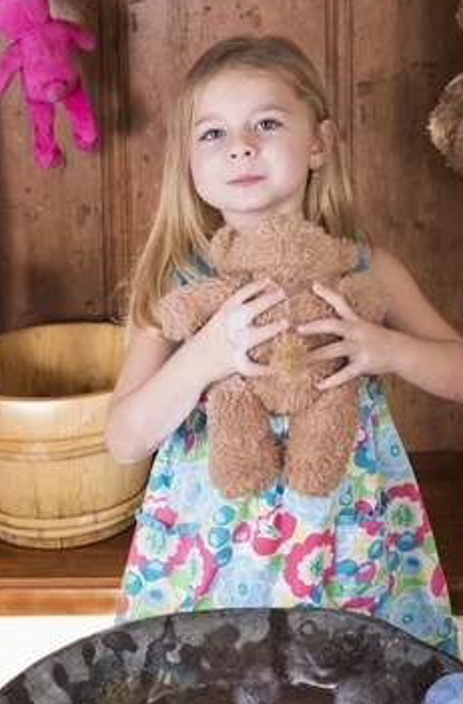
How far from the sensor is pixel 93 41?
69.0 inches

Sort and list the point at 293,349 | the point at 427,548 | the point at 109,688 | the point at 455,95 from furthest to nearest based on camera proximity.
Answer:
1. the point at 455,95
2. the point at 427,548
3. the point at 293,349
4. the point at 109,688

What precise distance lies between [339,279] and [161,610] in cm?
38

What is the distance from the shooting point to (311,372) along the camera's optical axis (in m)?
1.14

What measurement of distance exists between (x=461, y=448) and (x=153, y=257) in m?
0.75

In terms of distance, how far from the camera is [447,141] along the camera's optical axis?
1.69 metres

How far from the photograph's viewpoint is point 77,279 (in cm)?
189

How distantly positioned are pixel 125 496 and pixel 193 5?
2.08 feet

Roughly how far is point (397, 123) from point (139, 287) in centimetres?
63

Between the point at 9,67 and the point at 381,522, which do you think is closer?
the point at 381,522

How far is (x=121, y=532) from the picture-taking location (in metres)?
1.71

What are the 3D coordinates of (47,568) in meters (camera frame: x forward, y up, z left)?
(1.61, -0.25, 0.22)

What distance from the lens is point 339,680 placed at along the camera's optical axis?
0.93m

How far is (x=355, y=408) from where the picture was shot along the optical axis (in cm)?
116

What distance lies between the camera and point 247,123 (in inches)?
48.9

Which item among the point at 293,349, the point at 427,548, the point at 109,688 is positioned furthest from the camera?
the point at 427,548

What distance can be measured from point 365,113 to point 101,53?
35 cm

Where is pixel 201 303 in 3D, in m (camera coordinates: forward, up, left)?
(1.15, 0.04, 0.02)

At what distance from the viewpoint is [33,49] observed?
166 cm

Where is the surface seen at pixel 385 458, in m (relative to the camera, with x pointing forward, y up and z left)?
(1.34, -0.10, -0.15)

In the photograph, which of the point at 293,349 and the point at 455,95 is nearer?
the point at 293,349

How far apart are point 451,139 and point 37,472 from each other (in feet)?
2.12

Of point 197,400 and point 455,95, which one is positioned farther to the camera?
point 455,95
